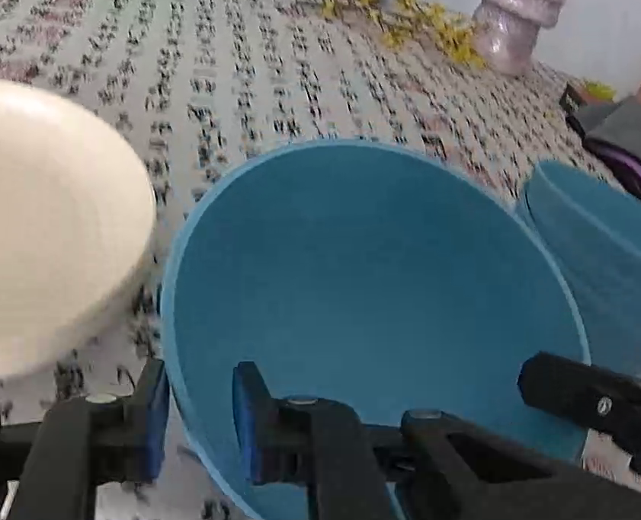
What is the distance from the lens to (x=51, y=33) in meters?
0.45

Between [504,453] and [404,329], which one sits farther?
[404,329]

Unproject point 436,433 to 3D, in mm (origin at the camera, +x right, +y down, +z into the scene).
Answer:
(20, 29, 93)

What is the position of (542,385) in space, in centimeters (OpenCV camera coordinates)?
(7.7, 4.2, 18.1)

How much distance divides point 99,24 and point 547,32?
1075mm

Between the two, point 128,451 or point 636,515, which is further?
point 128,451

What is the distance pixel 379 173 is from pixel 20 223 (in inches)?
7.08

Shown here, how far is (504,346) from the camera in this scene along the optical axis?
0.711 ft

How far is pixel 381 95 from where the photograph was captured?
552mm

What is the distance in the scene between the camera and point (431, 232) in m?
0.23

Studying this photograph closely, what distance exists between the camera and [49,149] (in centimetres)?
28.5

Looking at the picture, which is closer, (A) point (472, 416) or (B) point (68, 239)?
(A) point (472, 416)

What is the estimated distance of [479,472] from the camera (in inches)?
3.47

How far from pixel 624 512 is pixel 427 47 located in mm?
771

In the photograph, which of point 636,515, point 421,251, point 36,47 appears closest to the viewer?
point 636,515

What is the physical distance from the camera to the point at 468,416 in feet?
0.71

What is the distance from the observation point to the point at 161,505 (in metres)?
0.19

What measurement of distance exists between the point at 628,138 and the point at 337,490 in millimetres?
700

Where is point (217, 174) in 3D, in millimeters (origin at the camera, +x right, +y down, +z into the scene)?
(-65, -55, 358)

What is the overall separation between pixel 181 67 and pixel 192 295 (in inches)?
13.64

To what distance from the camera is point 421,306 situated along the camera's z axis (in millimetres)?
236

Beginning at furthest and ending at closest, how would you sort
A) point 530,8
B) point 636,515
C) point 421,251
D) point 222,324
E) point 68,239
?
point 530,8 → point 68,239 → point 421,251 → point 222,324 → point 636,515

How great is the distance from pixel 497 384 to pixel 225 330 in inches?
4.24
